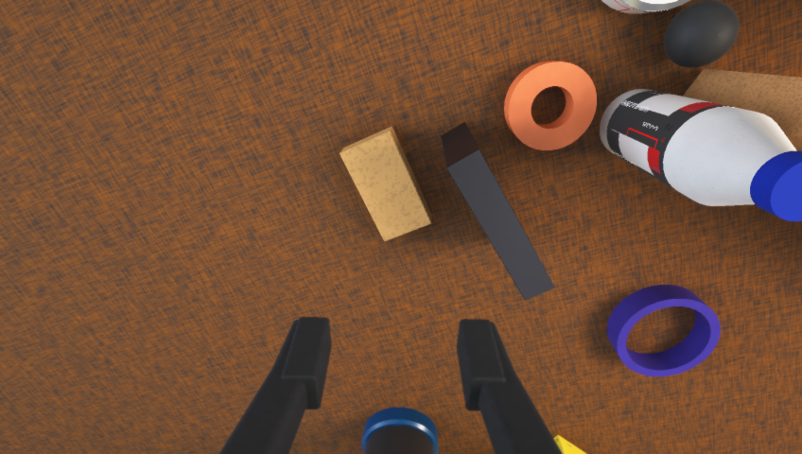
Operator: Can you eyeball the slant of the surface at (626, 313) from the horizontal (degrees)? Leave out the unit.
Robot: 89
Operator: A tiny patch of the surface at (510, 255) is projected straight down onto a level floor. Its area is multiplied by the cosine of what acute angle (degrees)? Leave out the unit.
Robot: 0
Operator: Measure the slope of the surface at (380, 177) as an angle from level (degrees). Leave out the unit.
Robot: 0
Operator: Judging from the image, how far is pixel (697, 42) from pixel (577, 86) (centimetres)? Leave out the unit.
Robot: 7.6
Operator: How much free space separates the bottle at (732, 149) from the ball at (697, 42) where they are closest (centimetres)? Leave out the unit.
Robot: 2.0
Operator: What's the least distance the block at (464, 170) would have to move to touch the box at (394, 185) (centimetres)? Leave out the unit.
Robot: 3.5
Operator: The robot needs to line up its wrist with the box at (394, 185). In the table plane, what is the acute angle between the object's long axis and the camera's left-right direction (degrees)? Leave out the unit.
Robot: 66
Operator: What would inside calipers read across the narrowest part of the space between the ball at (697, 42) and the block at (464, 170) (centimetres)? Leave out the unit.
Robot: 14.7
